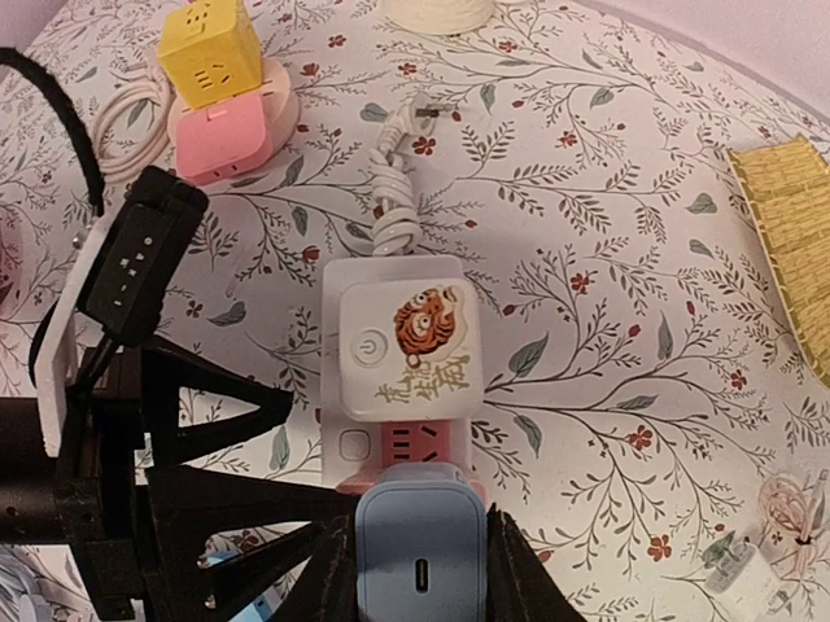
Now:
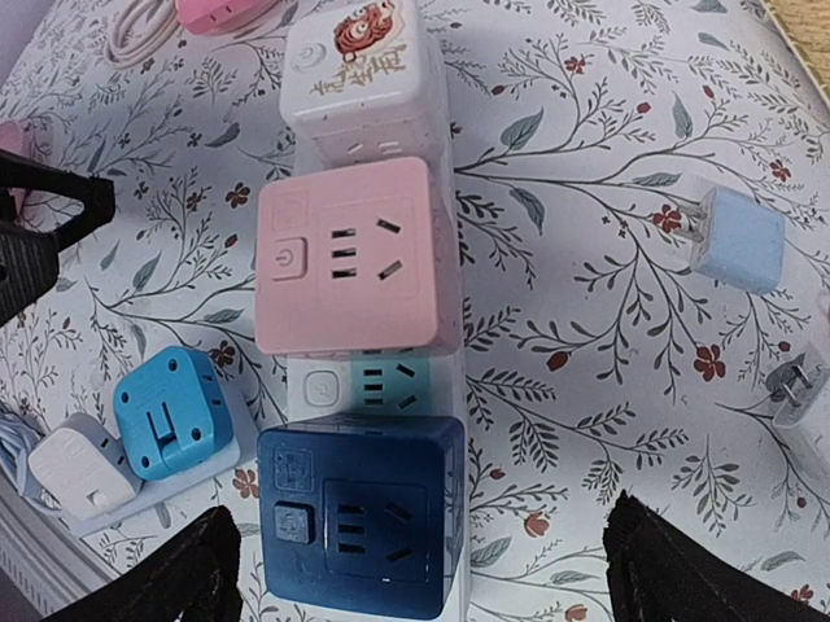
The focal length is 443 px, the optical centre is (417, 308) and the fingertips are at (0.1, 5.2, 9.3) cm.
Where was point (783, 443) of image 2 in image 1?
[712, 596]
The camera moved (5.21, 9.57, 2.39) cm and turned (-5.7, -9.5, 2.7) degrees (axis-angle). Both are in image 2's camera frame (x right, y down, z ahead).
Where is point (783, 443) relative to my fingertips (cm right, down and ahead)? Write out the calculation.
In image 1: (712, 596)
Lens distortion: too large to triangulate
Depth by eye ≈ 16.8 cm
Right of the camera ≈ 19.1 cm
Down from the camera ≈ 7.1 cm
Offset = (right, down, depth) − fingertips = (19.1, 7.1, 16.8) − (0.1, 5.2, 9.3) = (19.0, 1.9, 7.5) cm
Would the fingertips close on that exact spot? no
